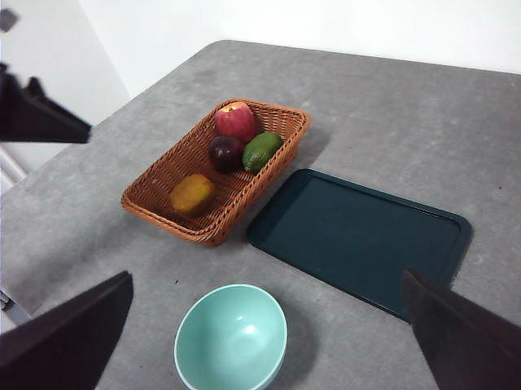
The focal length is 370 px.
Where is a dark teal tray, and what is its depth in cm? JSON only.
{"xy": [352, 235], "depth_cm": 49.5}
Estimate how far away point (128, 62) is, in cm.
133.6
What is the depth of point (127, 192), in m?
0.56
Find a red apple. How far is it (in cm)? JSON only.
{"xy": [234, 119], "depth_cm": 61.4}
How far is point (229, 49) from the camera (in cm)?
97.5
